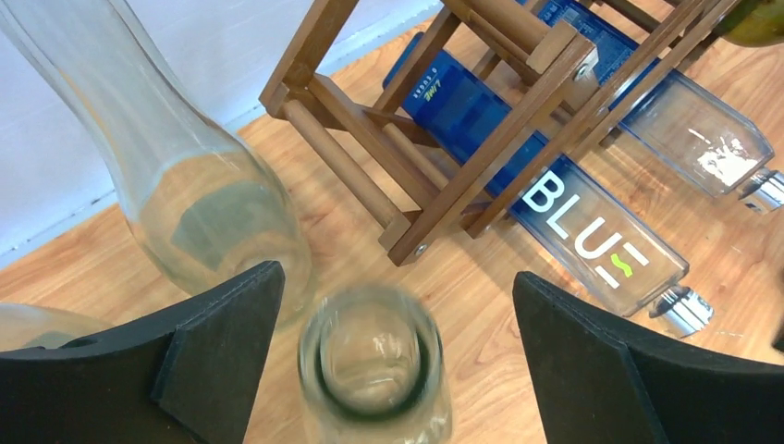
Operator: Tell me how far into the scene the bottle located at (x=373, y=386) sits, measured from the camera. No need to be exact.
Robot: About 32 cm
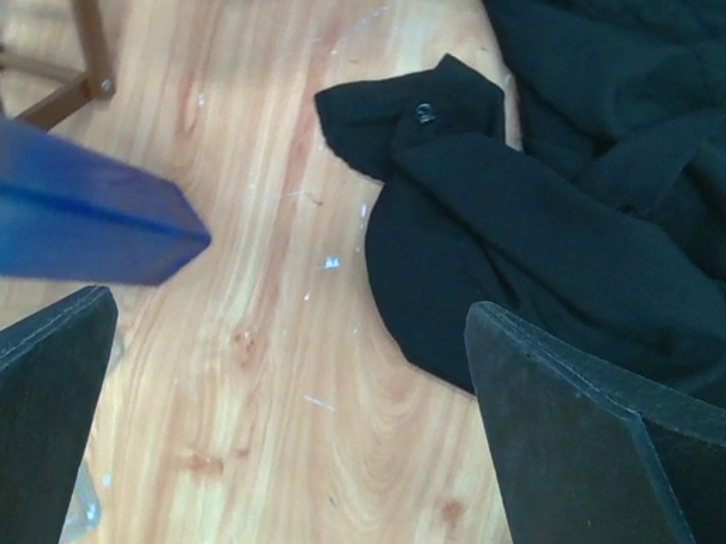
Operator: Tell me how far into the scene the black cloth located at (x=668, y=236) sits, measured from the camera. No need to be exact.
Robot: About 31 cm
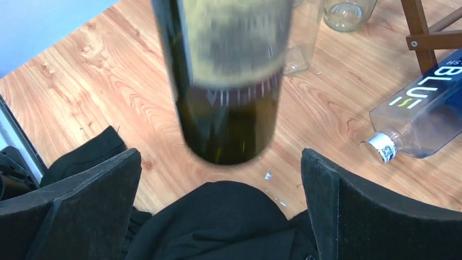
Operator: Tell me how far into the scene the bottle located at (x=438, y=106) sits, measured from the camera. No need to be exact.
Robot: About 30 cm
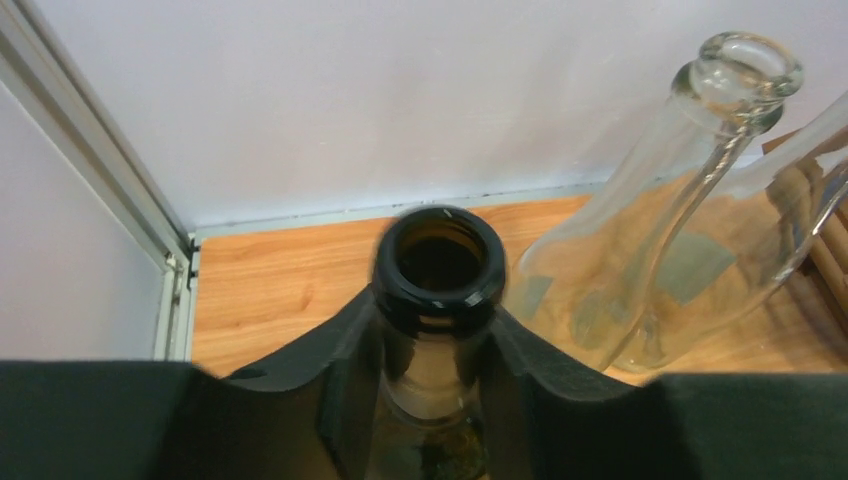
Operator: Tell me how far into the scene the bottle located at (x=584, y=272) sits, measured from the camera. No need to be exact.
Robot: About 20 cm
